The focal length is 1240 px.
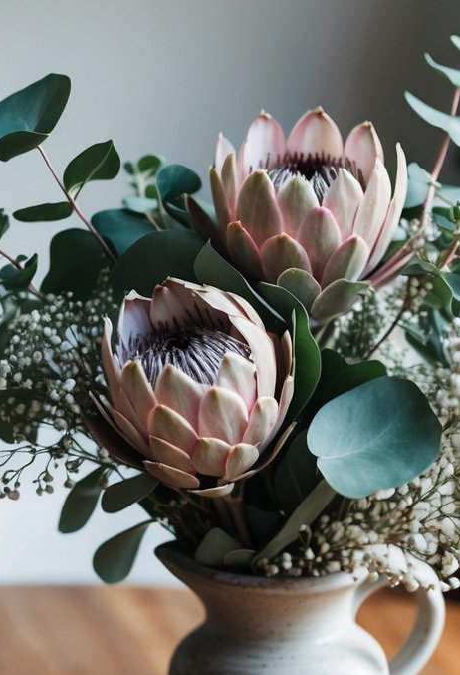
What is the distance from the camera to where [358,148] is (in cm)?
68

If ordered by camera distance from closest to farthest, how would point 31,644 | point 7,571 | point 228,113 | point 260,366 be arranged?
point 260,366 < point 31,644 < point 7,571 < point 228,113

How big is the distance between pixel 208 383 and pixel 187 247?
13 centimetres

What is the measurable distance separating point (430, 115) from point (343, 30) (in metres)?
2.33

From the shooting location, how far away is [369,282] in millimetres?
677

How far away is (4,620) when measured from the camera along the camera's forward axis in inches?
51.1

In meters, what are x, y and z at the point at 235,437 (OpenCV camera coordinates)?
(0.00, 0.05, 0.60)

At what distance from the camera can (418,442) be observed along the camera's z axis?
645 mm

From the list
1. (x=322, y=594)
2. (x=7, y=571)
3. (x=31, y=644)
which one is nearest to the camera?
(x=322, y=594)

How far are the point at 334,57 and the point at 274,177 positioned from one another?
2.40 m

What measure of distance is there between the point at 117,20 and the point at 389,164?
2320 millimetres

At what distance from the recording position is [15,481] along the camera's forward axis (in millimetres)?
683

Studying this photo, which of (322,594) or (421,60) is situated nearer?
(322,594)

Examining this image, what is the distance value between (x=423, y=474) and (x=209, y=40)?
2.40 meters

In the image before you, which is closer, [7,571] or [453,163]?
[7,571]

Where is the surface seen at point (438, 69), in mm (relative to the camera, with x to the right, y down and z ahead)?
(122, -157, 729)

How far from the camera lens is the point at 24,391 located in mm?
729

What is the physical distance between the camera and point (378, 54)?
9.85 feet

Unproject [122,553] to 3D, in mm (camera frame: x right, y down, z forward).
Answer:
(-68, 137, 784)

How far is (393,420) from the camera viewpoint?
0.65 metres

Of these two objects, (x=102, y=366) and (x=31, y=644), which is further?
(x=31, y=644)

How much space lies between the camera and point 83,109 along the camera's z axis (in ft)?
9.50

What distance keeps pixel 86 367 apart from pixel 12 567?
0.94 meters
